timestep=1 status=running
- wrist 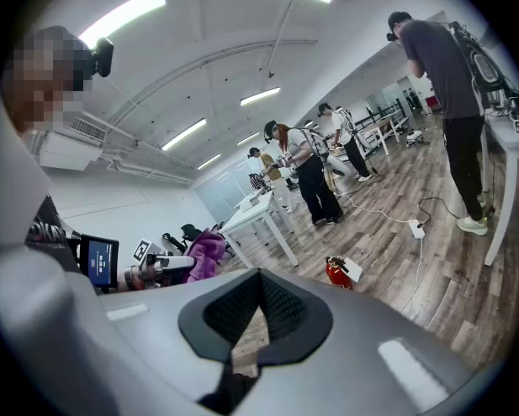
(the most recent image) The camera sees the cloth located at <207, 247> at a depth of 0.3 m.
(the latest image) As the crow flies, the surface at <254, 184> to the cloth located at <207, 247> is 3.0 m.
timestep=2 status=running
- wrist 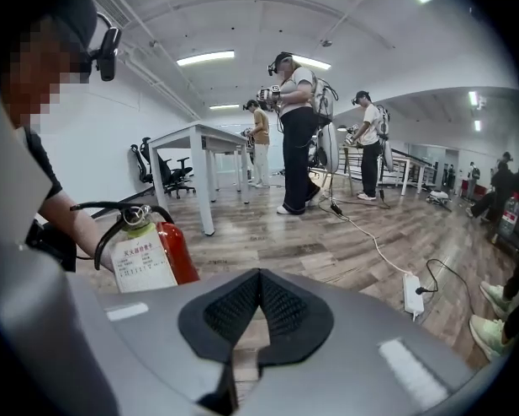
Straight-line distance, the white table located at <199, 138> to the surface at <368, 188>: 2.1 m.
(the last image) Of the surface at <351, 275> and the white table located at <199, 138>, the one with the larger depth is the white table located at <199, 138>.
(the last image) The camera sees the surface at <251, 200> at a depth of 1.7 m.
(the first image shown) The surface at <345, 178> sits 2.5 m from the camera.
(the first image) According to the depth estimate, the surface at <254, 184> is 3.2 m from the camera.
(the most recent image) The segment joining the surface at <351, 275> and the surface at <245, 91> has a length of 6.3 m.
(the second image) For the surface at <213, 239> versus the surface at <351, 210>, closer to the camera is the surface at <213, 239>.
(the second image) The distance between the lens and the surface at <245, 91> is 4.1 m.
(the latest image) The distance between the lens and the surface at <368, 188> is 1.5 m.
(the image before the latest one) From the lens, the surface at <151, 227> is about 2.4 m away.
